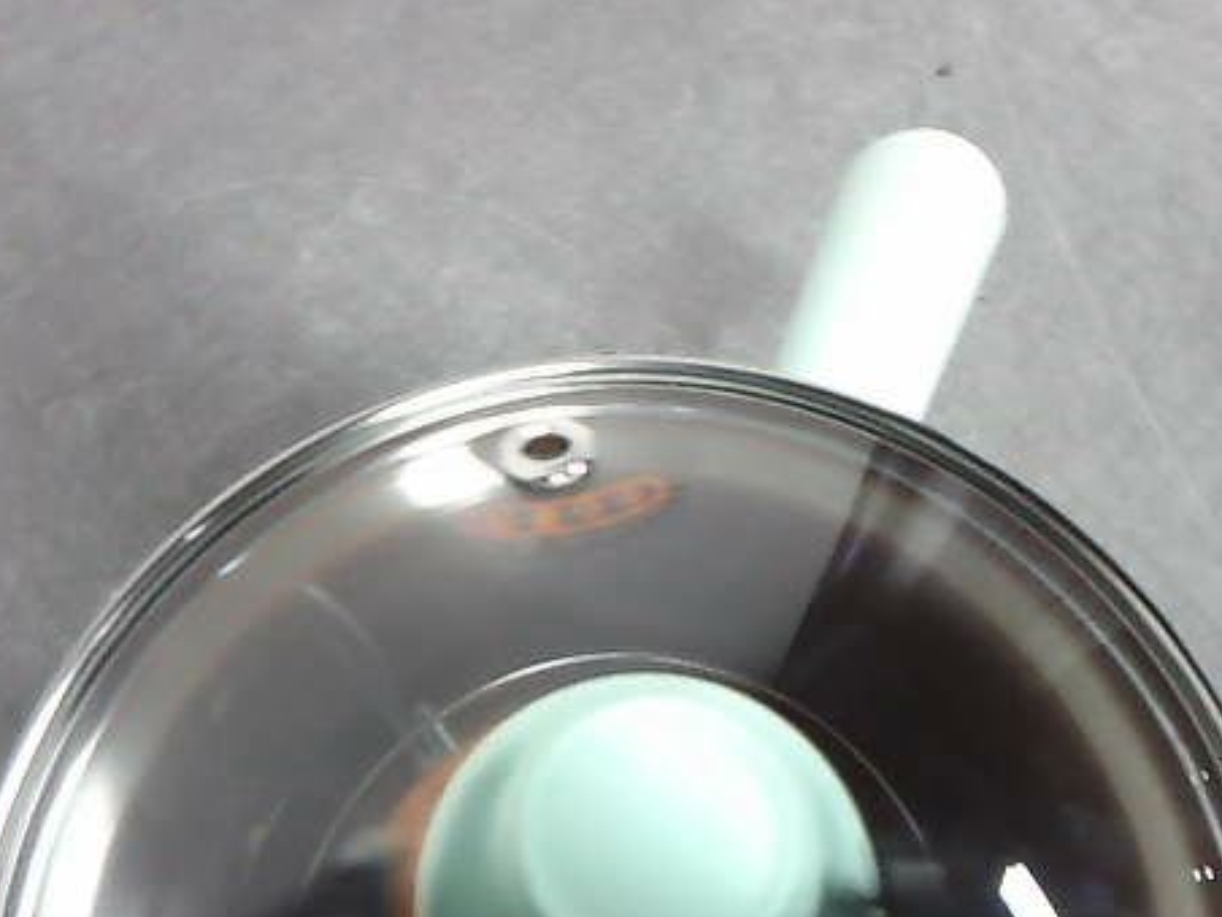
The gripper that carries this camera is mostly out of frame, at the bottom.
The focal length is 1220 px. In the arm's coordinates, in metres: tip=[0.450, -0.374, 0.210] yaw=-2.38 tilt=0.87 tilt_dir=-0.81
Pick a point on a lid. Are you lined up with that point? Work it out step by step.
Lid: pixel (493, 542)
Where the gripper would land if it went straight down: (646, 877)
Gap right in the picture ≈ -0.022 m
Gap up in the picture ≈ 0.060 m
Picture right, in the arm's axes = (cos(yaw), sin(yaw)) = (cos(-2.38), sin(-2.38)) = (-0.724, -0.690)
Picture up, in the arm's axes = (-sin(yaw), cos(yaw)) = (0.690, -0.724)
Move = gap right × picture right + gap up × picture up = -0.022 × (-0.724, -0.690) + 0.060 × (0.690, -0.724) = (0.057, -0.028) m
New position = tip + move = (0.450, -0.374) + (0.057, -0.028) = (0.507, -0.402) m
Length of the move = √(0.057² + (-0.028)²) = 0.064 m
Lined up (within 0.02 m)? 0.064 ≥ 0.02, so no
